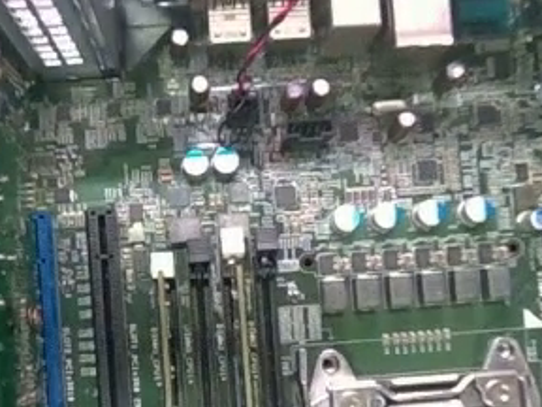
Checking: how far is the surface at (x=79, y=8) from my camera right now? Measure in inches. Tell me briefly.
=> The surface at (x=79, y=8) appears at a camera distance of 7.5 in.
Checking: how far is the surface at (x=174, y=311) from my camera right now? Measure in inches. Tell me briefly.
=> The surface at (x=174, y=311) appears at a camera distance of 8.9 in.
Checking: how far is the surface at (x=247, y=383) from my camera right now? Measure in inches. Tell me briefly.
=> The surface at (x=247, y=383) appears at a camera distance of 9.0 in.
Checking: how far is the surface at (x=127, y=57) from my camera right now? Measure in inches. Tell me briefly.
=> The surface at (x=127, y=57) appears at a camera distance of 9.4 in.
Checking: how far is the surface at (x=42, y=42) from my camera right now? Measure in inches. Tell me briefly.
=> The surface at (x=42, y=42) appears at a camera distance of 8.0 in.
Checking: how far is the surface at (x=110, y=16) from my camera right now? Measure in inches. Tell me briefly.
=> The surface at (x=110, y=16) appears at a camera distance of 8.5 in.
